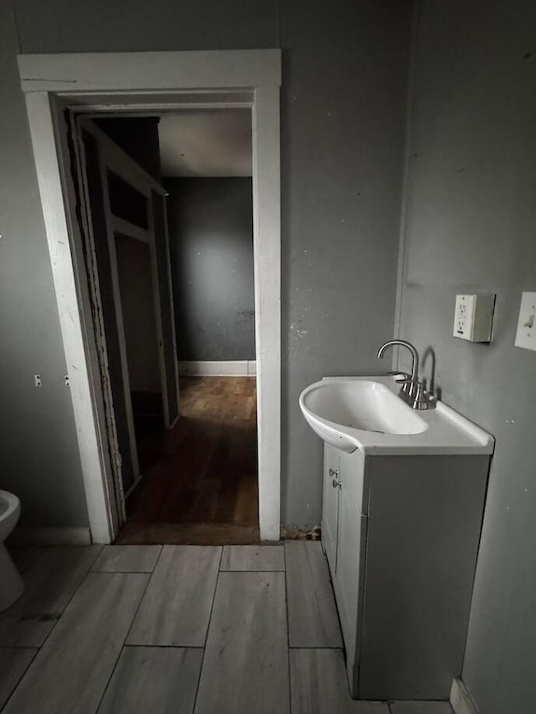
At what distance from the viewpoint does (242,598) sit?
4.33 feet

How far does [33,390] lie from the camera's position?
146cm

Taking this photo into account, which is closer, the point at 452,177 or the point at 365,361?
the point at 452,177

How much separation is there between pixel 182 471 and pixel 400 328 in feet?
5.85

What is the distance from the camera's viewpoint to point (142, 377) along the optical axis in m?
3.17

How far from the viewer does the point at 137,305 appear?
2.94 m

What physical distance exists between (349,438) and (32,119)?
5.61 ft

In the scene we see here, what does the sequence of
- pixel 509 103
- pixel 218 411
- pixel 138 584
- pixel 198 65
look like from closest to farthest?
pixel 509 103 < pixel 198 65 < pixel 138 584 < pixel 218 411

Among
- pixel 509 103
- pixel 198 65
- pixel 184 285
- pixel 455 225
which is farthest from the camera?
pixel 184 285

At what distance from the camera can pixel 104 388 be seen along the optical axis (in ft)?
5.09

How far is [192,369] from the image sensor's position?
4.81 metres

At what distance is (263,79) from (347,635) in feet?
6.72

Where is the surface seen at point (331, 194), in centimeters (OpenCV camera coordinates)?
(27, -69, 129)

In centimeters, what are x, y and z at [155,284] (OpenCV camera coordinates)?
(-101, -65, 268)

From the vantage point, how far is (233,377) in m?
4.77

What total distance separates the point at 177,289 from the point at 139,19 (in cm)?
352

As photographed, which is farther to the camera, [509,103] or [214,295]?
[214,295]

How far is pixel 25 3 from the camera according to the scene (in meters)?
1.13

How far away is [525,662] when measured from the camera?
73 centimetres

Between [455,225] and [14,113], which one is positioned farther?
[14,113]

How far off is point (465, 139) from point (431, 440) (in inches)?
35.3

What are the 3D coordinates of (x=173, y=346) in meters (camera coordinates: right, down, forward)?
(-0.96, -0.11, 3.04)

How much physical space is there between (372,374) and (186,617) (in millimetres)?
1289
